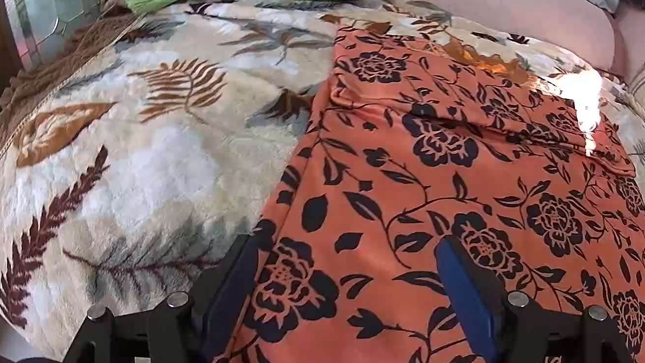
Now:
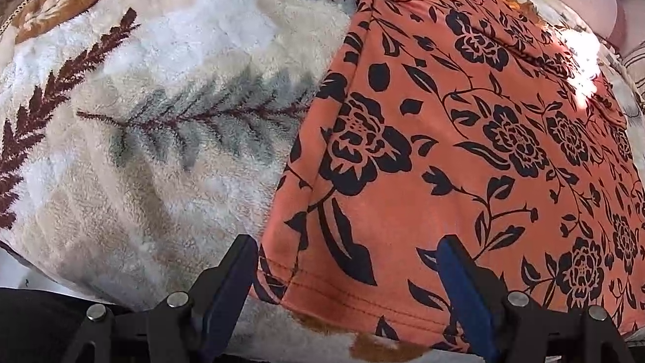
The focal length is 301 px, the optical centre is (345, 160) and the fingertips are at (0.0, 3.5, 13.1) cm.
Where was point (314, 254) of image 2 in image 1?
out of view
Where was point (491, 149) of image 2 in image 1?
[440, 273]
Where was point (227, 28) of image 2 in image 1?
[175, 173]
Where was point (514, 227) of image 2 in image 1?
[463, 357]
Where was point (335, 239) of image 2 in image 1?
out of view
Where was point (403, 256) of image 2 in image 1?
out of view
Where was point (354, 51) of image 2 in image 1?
[289, 189]
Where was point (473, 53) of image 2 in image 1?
[435, 154]
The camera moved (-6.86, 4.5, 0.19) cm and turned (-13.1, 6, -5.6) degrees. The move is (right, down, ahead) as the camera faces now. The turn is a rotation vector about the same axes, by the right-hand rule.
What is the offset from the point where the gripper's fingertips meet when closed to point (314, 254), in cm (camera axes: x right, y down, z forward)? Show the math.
Same point in image 1: out of view, so can't triangulate
Depth by eye ~ 13.8 cm
Right of the camera = (x - centre x) * depth / focal length = (314 - 345) * 13.8 / 301 = -1.4 cm
Down from the camera = (y - centre y) * depth / focal length = (254 - 160) * 13.8 / 301 = 4.3 cm
Offset = (right, down, depth) - fingertips = (-1.4, 4.3, 13.8) - (0.0, 3.5, 13.1) = (-1.4, 0.8, 0.7) cm
If I closed now, would that point be between the fingertips? maybe
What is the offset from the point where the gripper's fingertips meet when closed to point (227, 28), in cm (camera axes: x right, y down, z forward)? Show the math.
Same point in image 1: (175, 173)
Lens distortion: too large to triangulate
Depth by eye ~ 18.9 cm
Right of the camera ~ -8.4 cm
Down from the camera ~ -9.5 cm
Offset = (right, down, depth) - fingertips = (-8.4, -9.5, 18.9) - (0.0, 3.5, 13.1) = (-8.4, -13.0, 5.8) cm
If I closed now, would that point be between the fingertips? no
